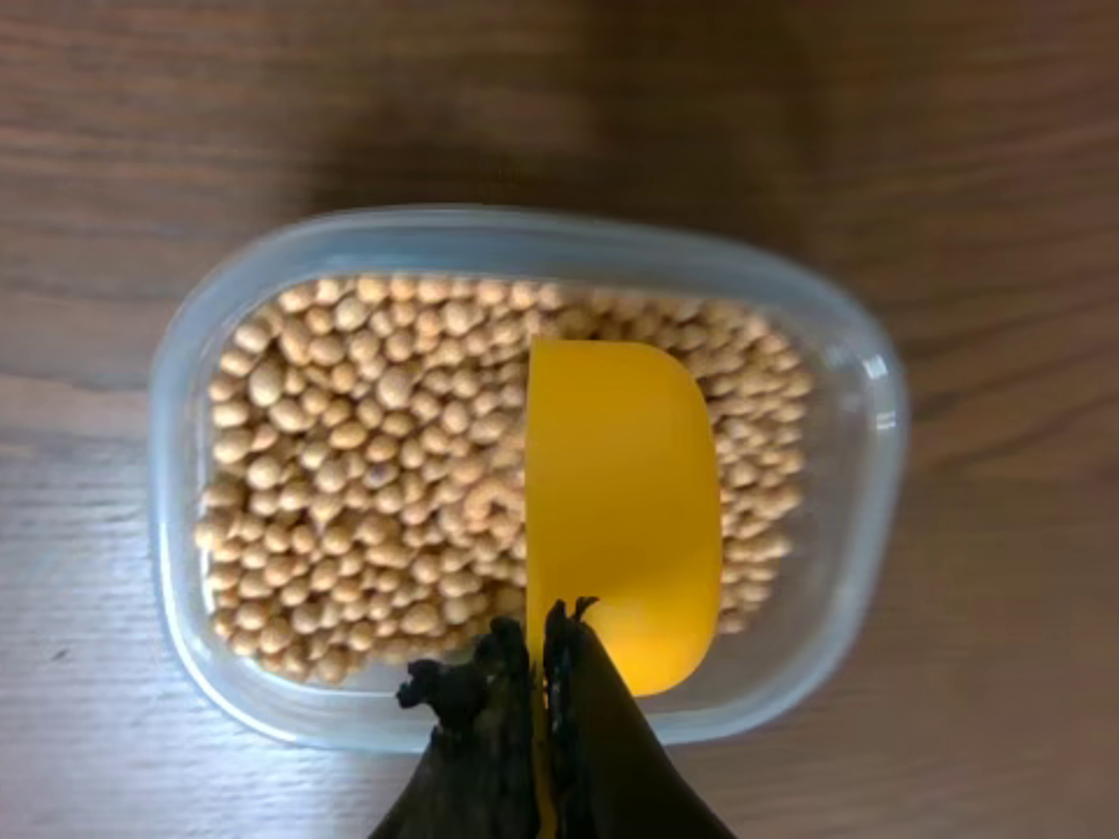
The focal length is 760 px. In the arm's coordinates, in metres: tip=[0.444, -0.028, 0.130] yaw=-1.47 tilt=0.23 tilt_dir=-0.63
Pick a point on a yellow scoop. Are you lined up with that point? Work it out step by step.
Yellow scoop: pixel (637, 574)
Where the gripper would land: (458, 477)
Offset right in the picture: about 0.023 m
Offset up in the picture: about 0.005 m, after correcting for the viewing angle (in raw pixels, the point is below the landing spot)
Picture right, in the arm's axes = (cos(yaw), sin(yaw)) = (cos(-1.47), sin(-1.47)) = (0.101, -0.995)
Picture up, in the arm's axes = (-sin(yaw), cos(yaw)) = (0.995, 0.101)
Move = offset right * picture right + offset up * picture up = 0.023 * (0.101, -0.995) + 0.005 * (0.995, 0.101) = (0.007, -0.022) m
Target = tip + move = (0.444, -0.028) + (0.007, -0.022) = (0.451, -0.050) m
Length of the move = sqrt(0.007^2 + (-0.022)^2) = 0.023 m
Lined up (within 0.02 m)? 0.023 >= 0.02, so no
